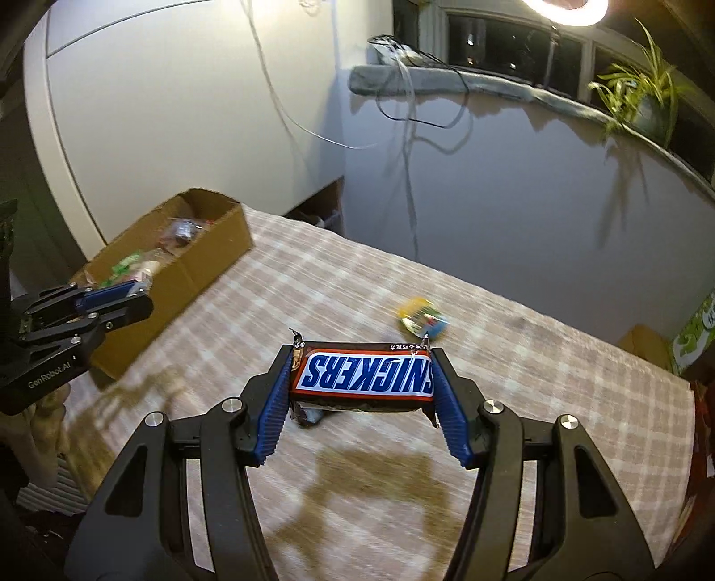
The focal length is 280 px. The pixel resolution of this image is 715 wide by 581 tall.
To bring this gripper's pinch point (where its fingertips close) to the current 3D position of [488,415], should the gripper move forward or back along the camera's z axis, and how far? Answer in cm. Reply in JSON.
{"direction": "back", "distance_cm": 5.9}

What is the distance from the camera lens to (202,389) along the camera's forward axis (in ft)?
0.655

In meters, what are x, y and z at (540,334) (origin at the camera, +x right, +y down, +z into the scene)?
(0.174, 0.050, 0.219)

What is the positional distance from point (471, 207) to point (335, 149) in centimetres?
38.7

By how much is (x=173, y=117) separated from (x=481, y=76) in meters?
0.570

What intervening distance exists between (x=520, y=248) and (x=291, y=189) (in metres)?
0.576

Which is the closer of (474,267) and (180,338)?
(180,338)

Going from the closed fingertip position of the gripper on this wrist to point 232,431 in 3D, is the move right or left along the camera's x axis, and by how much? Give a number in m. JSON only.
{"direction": "left", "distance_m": 0.038}

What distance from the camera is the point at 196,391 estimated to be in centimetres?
19.8

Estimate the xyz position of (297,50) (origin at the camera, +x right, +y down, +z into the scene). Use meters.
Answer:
(-0.133, -0.500, 0.425)

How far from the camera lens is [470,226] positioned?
640 millimetres

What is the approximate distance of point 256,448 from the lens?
0.062 metres

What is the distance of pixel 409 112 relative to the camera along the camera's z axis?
541 mm

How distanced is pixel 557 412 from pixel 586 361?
68 mm

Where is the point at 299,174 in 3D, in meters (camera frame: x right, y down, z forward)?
(-0.145, -0.260, 0.622)

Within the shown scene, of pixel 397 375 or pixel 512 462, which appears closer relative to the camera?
pixel 512 462

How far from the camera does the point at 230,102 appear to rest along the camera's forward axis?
38.0 cm

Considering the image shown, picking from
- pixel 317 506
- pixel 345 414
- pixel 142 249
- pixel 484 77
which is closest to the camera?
pixel 317 506

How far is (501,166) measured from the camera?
1.655 feet

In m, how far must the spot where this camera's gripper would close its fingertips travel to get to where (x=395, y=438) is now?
0.090

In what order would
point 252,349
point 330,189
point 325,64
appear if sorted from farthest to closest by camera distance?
point 330,189
point 325,64
point 252,349

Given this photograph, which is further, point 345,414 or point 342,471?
point 345,414

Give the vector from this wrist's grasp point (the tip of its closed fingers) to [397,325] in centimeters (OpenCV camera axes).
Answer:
(3.3, 0.2, 11.3)

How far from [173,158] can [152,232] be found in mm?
129

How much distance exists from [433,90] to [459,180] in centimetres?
21.8

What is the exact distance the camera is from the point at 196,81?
30.2 centimetres

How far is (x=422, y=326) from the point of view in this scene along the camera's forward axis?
0.722 feet
